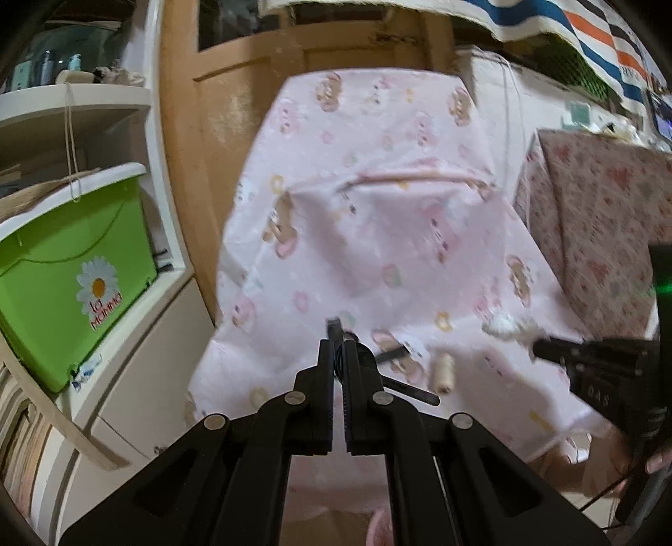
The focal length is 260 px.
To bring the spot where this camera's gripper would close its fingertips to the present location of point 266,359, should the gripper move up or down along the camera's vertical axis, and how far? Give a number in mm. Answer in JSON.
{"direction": "down", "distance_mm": 59}

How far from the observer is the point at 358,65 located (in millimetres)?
484

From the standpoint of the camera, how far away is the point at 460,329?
1.101ft

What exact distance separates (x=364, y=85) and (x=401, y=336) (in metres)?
0.463

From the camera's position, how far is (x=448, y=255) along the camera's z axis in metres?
0.293

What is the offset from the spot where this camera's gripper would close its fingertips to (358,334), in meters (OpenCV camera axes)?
(0.031, 0.035, 0.196)

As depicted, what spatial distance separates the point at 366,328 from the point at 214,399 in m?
0.206

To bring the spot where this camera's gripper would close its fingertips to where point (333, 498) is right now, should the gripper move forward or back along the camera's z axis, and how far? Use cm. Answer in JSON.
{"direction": "forward", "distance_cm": 3.8}

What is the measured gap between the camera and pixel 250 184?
0.385m

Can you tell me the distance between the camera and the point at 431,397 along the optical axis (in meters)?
0.163

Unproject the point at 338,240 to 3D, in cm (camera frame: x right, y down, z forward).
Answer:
(0.4, -4.4, 28.3)

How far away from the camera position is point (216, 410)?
235 mm

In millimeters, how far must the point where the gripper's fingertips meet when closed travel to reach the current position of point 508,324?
168

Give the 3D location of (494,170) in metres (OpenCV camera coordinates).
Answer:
(0.302, -0.207, 0.386)

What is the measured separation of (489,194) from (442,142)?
8.50 inches

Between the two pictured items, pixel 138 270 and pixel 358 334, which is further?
pixel 138 270

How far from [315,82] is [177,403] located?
0.723 m

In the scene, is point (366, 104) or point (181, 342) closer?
point (366, 104)

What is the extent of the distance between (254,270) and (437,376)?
23.0 cm

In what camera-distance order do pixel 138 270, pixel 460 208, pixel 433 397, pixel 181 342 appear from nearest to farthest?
pixel 433 397
pixel 460 208
pixel 138 270
pixel 181 342

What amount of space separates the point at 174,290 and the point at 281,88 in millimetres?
552

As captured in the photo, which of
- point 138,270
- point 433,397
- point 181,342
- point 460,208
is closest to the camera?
point 433,397

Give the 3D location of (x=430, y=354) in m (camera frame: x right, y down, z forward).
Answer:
(0.121, 0.094, 0.303)

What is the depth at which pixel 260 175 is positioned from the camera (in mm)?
393

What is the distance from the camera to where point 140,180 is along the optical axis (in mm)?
458

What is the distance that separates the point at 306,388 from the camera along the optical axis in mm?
86

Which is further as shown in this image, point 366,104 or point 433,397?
point 366,104
